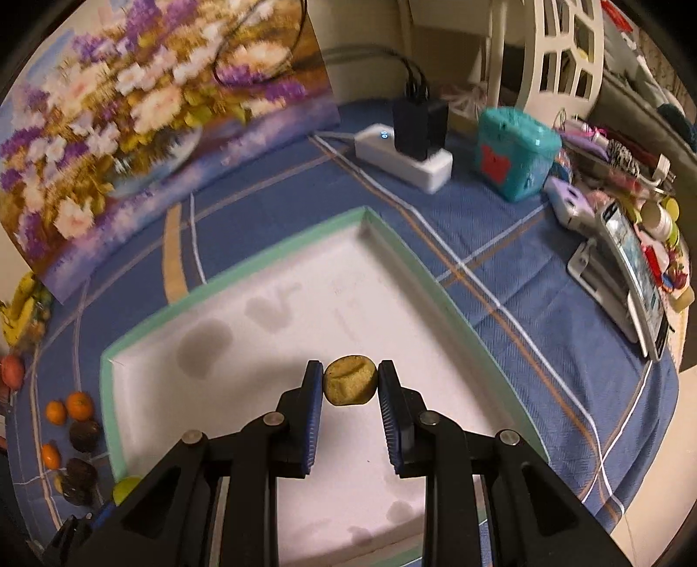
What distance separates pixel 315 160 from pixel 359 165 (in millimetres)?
60

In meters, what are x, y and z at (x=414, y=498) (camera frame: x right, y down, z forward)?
(0.042, 0.123, 0.128)

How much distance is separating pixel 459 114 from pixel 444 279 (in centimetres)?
33.8

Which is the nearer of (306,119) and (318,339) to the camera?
(318,339)

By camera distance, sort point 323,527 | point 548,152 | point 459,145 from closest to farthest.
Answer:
point 323,527 < point 548,152 < point 459,145

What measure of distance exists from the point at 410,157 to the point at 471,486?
276 mm

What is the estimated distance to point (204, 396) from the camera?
0.577 ft

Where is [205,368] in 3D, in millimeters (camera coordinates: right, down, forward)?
(-113, 55, 187)

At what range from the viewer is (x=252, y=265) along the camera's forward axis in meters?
0.200

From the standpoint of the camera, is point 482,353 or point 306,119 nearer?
point 482,353

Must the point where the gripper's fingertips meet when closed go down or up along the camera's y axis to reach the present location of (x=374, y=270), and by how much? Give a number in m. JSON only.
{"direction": "up", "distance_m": 0.060}

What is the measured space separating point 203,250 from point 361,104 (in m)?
0.385

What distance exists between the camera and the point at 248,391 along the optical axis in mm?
175

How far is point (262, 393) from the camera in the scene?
174mm

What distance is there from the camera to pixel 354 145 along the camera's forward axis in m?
0.314

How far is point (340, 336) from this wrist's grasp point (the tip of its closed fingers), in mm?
60

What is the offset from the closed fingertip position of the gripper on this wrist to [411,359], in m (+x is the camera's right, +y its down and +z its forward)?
(0.042, 0.004, 0.044)

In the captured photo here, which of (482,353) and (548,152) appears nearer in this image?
(482,353)

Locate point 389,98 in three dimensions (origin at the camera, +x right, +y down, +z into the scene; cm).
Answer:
(8.3, -39.4, 41.0)

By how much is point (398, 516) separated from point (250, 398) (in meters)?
0.130

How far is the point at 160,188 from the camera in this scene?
285 mm

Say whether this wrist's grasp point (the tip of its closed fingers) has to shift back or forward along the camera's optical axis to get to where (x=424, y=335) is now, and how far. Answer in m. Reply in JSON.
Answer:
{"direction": "forward", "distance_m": 0.051}

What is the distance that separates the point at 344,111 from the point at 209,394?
46.4 cm

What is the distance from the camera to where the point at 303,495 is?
136mm

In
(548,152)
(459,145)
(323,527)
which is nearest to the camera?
(323,527)

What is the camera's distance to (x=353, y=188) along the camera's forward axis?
267 millimetres

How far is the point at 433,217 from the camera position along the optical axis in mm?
233
